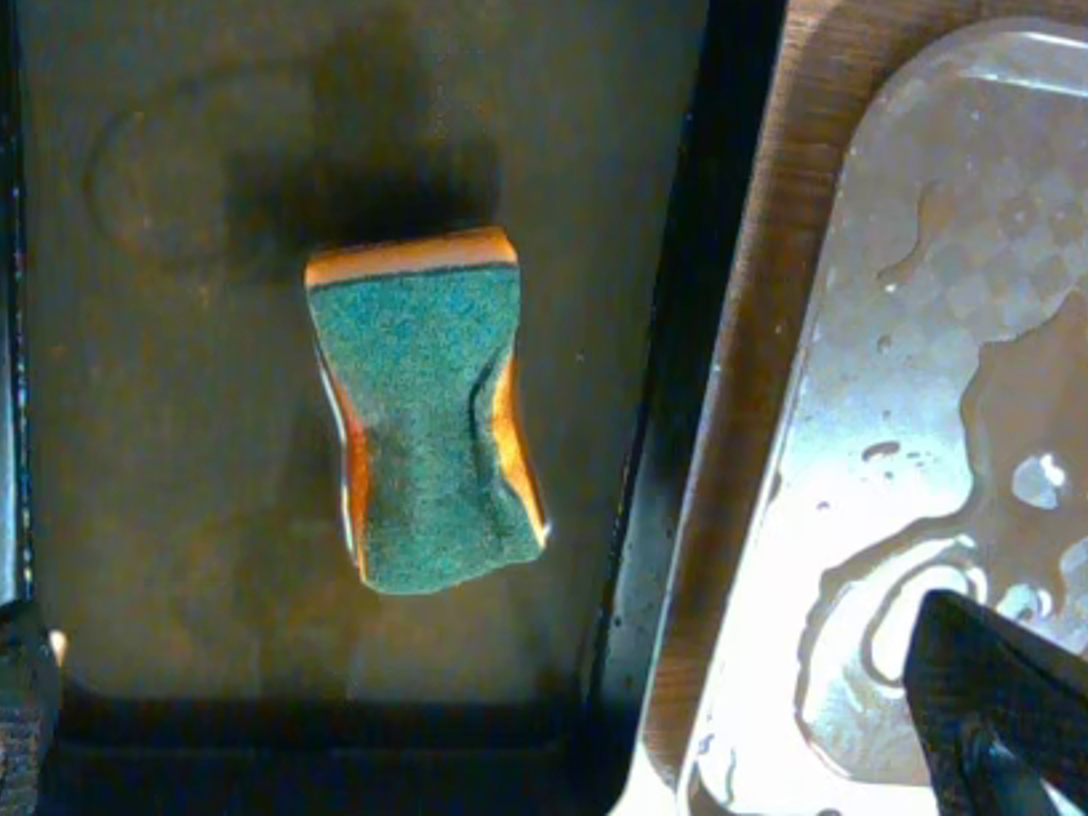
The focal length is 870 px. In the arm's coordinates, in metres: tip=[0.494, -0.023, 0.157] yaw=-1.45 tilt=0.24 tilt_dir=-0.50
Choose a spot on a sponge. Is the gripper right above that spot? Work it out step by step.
Sponge: at (412, 300)
Going straight down, the gripper lands at: (413, 335)
Error right in the picture: about -0.001 m
Error up in the picture: about 0.009 m
Picture right, in the arm's axes = (cos(yaw), sin(yaw)) = (cos(-1.45), sin(-1.45)) = (0.121, -0.993)
Picture up, in the arm's axes = (-sin(yaw), cos(yaw)) = (0.993, 0.121)
Move = error right * picture right + error up * picture up = -0.001 * (0.121, -0.993) + 0.009 * (0.993, 0.121) = (0.009, 0.002) m
New position = tip + move = (0.494, -0.023) + (0.009, 0.002) = (0.503, -0.021) m
Distance to move = sqrt(0.009^2 + 0.002^2) = 0.009 m
Lined up (within 0.02 m)? 0.009 < 0.02, so yes
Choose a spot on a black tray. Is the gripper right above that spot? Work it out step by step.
Black tray: at (310, 54)
Going straight down, the gripper lands at: (413, 335)
Error right in the picture: about -0.025 m
Error up in the picture: about 0.069 m
Picture right, in the arm's axes = (cos(yaw), sin(yaw)) = (cos(-1.45), sin(-1.45)) = (0.121, -0.993)
Picture up, in the arm's axes = (-sin(yaw), cos(yaw)) = (0.993, 0.121)
Move = error right * picture right + error up * picture up = -0.025 * (0.121, -0.993) + 0.069 * (0.993, 0.121) = (0.065, 0.033) m
New position = tip + move = (0.494, -0.023) + (0.065, 0.033) = (0.559, 0.010) m
Distance to move = sqrt(0.065^2 + 0.033^2) = 0.073 m
Lined up (within 0.02 m)? 0.073 >= 0.02, so no
